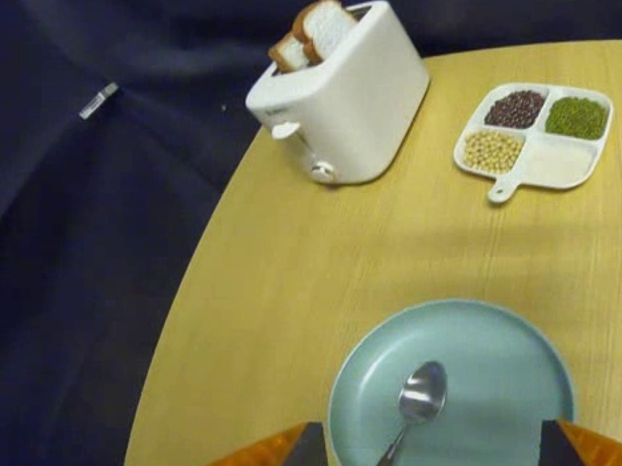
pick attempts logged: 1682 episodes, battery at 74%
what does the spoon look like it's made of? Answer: it looks like it's made of shiny metal.
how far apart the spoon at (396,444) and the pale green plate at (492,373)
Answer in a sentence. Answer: The straight-line distance between the spoon at (396,444) and the pale green plate at (492,373) is 10.2 centimetres.
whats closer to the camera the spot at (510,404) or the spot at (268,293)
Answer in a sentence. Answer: Of the spot at (510,404) and the spot at (268,293), nearest the camera position is the spot at (510,404).
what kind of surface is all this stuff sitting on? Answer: a light wood-look table
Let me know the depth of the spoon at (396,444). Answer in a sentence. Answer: The camera depth at the spoon at (396,444) is 30.3 centimetres.
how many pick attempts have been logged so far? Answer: 1682 episodes
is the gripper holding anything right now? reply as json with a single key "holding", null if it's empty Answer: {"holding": null}
